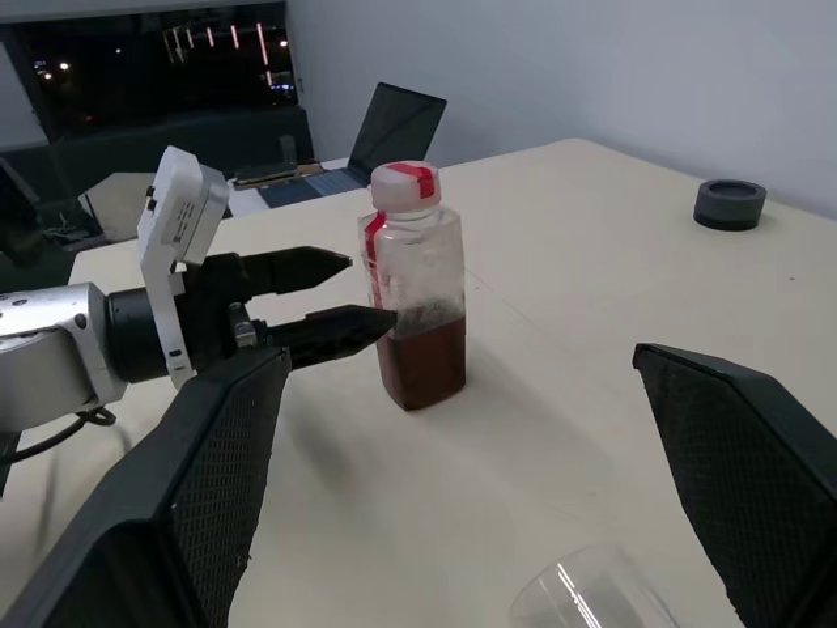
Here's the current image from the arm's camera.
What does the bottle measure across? about 0.055 m
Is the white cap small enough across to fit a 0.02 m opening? no
